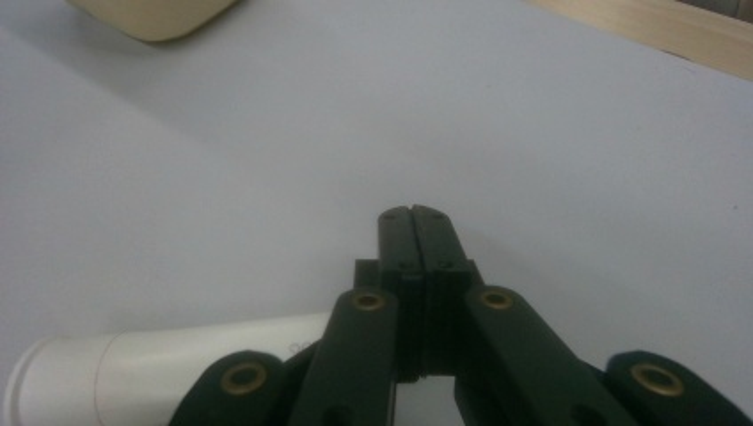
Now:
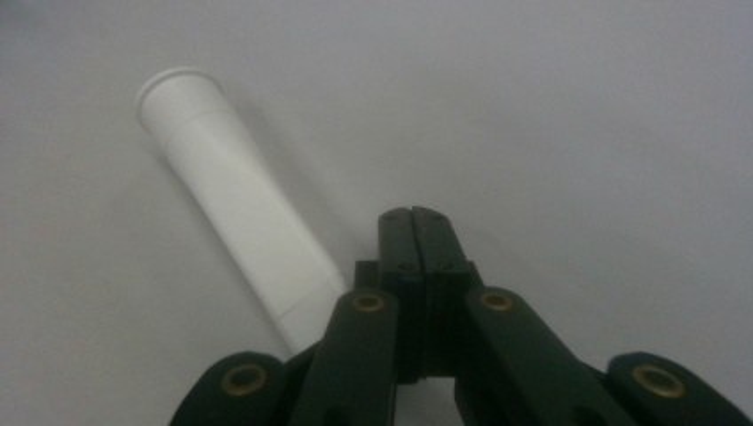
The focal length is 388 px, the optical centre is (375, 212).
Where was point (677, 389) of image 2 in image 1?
on the gripper
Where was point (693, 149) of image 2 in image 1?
out of view
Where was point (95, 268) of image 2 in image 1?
out of view
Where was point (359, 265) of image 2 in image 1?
on the gripper
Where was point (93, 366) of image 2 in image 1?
out of view
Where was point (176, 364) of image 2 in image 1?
out of view
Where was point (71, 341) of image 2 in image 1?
out of view
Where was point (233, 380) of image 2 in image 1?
on the gripper
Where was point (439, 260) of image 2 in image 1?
on the gripper
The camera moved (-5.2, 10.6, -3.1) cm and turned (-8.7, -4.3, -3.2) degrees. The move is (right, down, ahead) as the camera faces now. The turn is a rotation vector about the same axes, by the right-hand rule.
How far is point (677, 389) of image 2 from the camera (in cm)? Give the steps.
Match in image 1: it moves with the camera, so can't triangulate
Depth ~ 5.2 cm
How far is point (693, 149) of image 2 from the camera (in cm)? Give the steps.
Match in image 1: out of view, so can't triangulate
Depth ~ 12.9 cm
